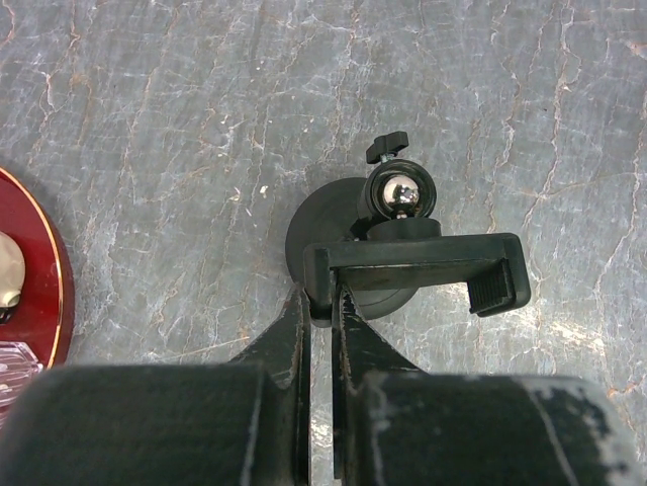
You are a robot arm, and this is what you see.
Measure how far the spot at 302,225 and the phone stand near 399,258 are from each other. Report lengths in m. Leave out the unit. -> 0.177
Distance between the spot at 345,28 and the spot at 423,350 please
Report lengths in m. Leave out the unit. -> 0.293
Looking at this photo, what's the depth of the phone stand near 399,258? Report lengths in m. Leave out the unit. -> 0.128
What's the distance from my viewpoint to the spot at 504,115? Report lengths in m. Leave out the unit. -> 0.340
